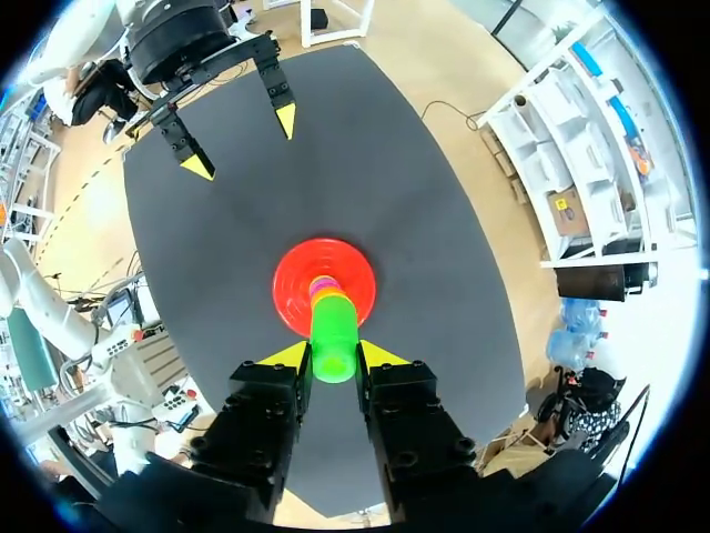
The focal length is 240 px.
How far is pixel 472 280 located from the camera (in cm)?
41.8

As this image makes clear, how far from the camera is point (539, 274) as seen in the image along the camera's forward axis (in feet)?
3.936

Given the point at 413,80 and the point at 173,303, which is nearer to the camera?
the point at 173,303

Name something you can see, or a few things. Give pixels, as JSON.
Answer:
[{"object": "green cylinder", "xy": [333, 333]}]

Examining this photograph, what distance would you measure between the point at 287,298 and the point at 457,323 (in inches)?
12.82

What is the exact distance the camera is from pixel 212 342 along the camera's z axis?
0.373m

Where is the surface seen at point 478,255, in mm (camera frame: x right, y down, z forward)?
(278, -7, 421)

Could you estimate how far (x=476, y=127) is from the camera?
1.205m

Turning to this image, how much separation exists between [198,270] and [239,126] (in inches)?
11.79

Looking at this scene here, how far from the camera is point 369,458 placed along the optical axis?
383 mm

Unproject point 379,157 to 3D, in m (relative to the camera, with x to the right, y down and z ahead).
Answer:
(0.072, -0.194, 0.412)

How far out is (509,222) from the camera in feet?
3.903

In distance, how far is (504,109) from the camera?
99.6 centimetres

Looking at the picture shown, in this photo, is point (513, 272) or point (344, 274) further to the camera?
point (513, 272)

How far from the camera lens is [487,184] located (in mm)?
1186

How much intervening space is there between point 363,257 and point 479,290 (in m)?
0.259

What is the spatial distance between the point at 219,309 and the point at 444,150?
1354 mm
